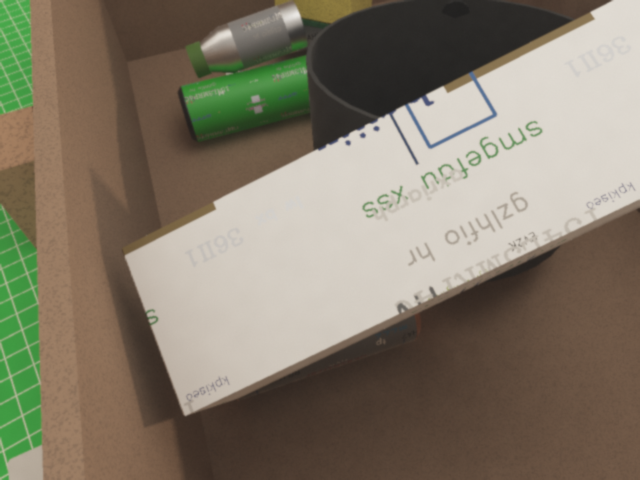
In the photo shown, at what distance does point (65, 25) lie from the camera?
0.303m

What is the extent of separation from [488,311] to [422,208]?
0.734 ft

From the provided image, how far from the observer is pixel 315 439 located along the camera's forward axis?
1.165 ft

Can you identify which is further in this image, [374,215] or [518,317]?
[518,317]

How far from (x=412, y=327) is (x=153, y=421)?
0.606ft

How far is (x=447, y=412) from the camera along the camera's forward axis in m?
0.361

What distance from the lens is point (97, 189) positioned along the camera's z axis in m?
0.257

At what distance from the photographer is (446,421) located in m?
0.358

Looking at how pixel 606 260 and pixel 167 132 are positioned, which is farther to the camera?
pixel 167 132

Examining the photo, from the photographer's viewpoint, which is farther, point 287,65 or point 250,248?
point 287,65

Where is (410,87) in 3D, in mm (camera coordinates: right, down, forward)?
(78, -131, 471)

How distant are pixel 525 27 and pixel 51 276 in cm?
38.0

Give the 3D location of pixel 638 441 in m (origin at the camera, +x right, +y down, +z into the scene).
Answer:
(0.201, 0.127, 0.344)

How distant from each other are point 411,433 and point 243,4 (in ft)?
1.599

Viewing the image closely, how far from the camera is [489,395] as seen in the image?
367 millimetres

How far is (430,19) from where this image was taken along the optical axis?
0.434 m

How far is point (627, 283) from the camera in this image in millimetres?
413
